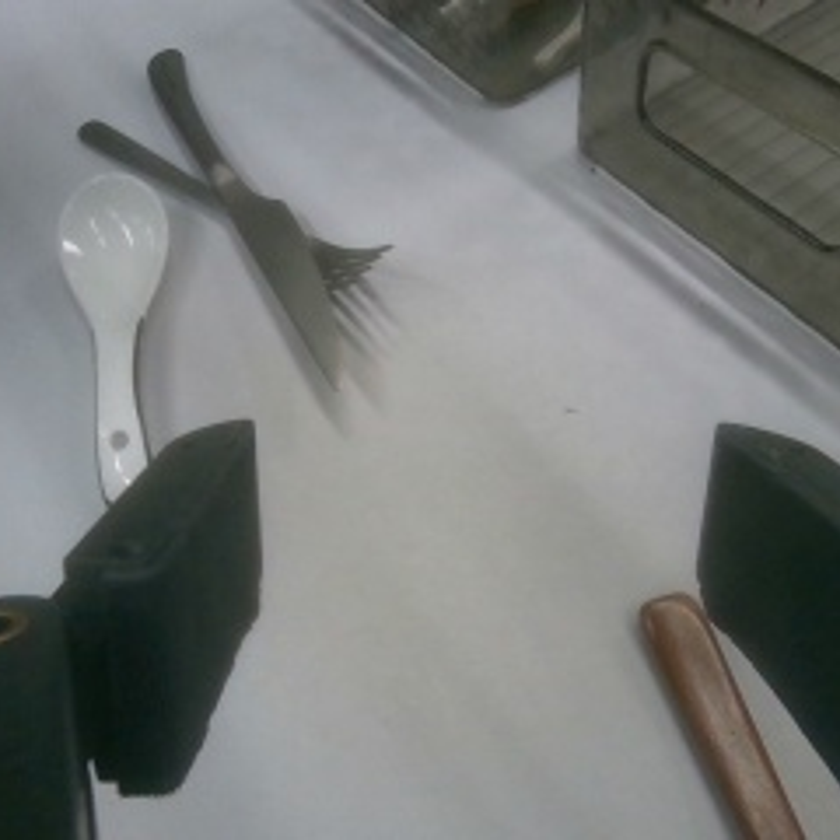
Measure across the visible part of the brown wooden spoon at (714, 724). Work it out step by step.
Actual span ≈ 1.5 cm
Endpoints: (689, 736), (746, 710)
Span in the image = √((746 - 689)² + (736 - 710)²) = 63 px
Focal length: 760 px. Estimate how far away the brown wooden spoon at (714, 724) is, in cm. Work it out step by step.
Distance = focal length × actual span / span in the image = 760 × 1.5 / 63 = 18.1 cm
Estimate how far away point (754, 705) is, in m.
0.185
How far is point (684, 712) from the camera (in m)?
0.182
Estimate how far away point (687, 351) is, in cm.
23.8
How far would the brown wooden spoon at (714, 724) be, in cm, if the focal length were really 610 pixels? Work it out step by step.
Distance = focal length × actual span / span in the image = 610 × 1.5 / 63 = 14.5 cm
